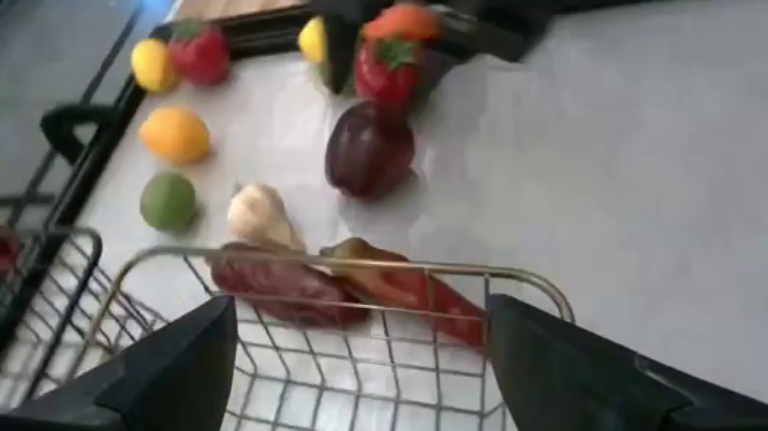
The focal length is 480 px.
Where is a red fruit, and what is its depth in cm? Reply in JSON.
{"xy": [200, 54], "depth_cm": 52.9}
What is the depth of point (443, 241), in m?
0.368
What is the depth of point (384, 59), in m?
0.408
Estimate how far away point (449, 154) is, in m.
0.416
